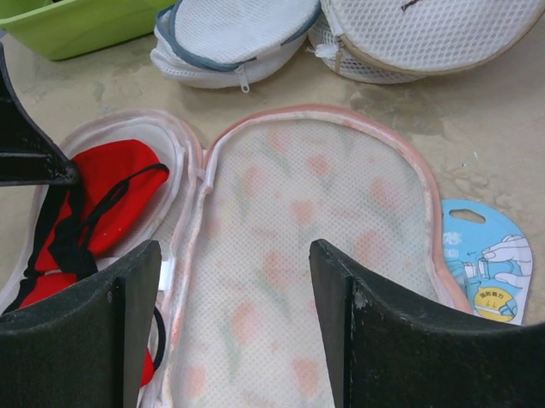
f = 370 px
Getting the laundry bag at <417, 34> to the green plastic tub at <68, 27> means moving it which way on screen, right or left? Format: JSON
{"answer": "left"}

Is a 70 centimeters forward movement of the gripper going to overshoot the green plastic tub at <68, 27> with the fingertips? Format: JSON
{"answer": true}

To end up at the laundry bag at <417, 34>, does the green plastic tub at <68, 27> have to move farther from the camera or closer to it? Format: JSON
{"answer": "closer"}

